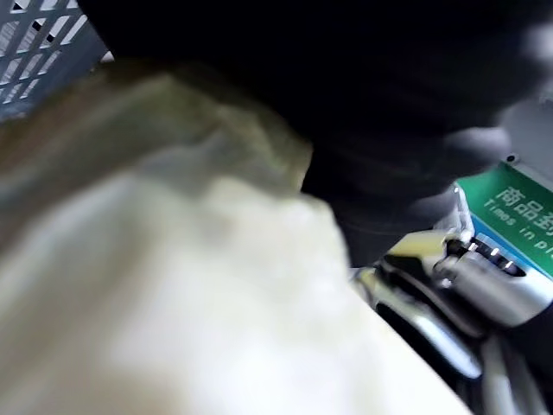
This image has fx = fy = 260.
1. How much is the distance from pixel (454, 289) to pixel (163, 232)?
(A) 7.4 centimetres (B) 13.6 centimetres
B
2. Tell me which of pixel (85, 248) and pixel (454, 289) sits nearer to the lens.
(A) pixel (85, 248) (B) pixel (454, 289)
A
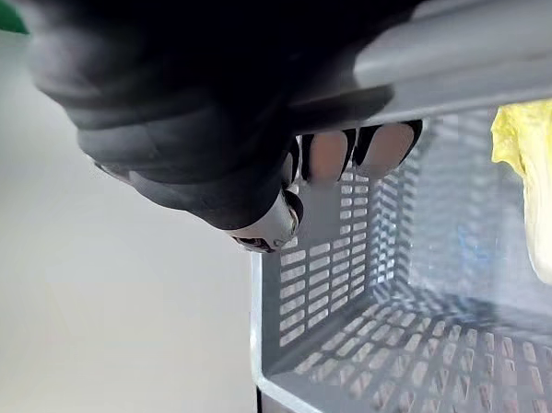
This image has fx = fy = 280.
3. How much is the distance from pixel (343, 204) to pixel (453, 232)?
(A) 8.5 centimetres (B) 12.6 centimetres
B
4. Tell me which of pixel (304, 370) and pixel (343, 204) sits nearer to the lens.
(A) pixel (304, 370) (B) pixel (343, 204)
A
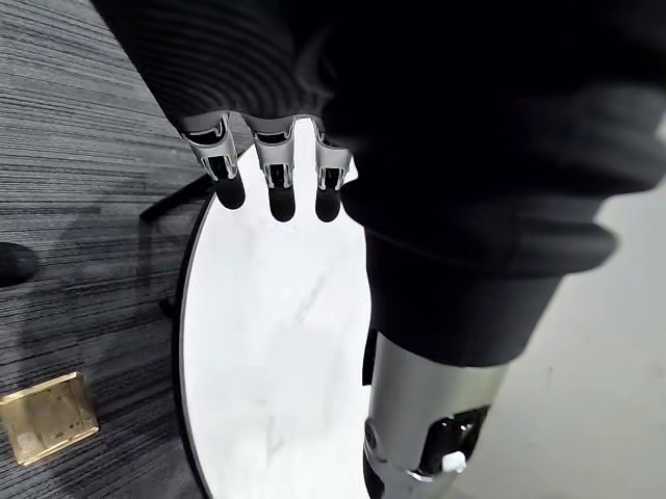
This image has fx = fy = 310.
5. How much is the distance from pixel (267, 112) to pixel (647, 465)?
(A) 64.6 centimetres (B) 187.5 centimetres (C) 110.1 centimetres
C
6. Tell me which of pixel (258, 106) and pixel (557, 298) sits nearer to the lens.
(A) pixel (258, 106) (B) pixel (557, 298)
A
